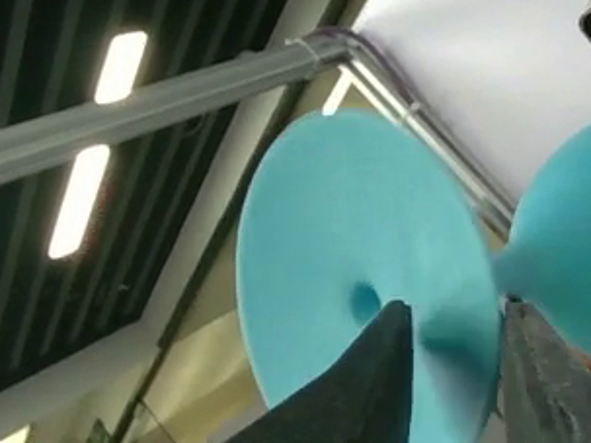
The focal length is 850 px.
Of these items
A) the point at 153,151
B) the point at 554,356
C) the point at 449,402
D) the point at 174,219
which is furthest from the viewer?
the point at 174,219

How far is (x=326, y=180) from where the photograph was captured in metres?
0.178

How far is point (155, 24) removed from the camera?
2.734m

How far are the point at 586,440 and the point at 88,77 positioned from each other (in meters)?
2.788

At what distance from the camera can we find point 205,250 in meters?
4.096

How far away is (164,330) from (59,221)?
1.310 m

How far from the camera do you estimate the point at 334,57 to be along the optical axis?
0.941 meters

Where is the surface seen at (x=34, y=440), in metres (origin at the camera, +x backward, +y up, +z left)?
(-4.508, -1.081, 1.261)

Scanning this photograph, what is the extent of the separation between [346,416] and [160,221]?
3932mm

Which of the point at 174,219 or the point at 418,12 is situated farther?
the point at 174,219

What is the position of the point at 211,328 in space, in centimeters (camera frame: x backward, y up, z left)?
(-429.2, -52.3, 38.9)

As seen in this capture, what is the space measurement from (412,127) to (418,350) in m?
0.774

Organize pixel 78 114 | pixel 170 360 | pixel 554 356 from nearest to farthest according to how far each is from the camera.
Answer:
pixel 554 356, pixel 78 114, pixel 170 360

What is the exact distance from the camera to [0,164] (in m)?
0.718

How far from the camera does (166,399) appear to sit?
477.3 cm

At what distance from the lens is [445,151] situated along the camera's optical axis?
0.906 metres

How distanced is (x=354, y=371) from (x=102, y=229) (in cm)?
371.5

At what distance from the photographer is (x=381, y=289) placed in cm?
16.9

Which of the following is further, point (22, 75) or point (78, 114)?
point (22, 75)

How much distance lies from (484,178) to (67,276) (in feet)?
10.420

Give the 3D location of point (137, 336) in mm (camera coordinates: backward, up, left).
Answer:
(-4648, -599, 795)

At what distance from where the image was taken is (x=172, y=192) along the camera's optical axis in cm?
382.4

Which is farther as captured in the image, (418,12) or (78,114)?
(418,12)
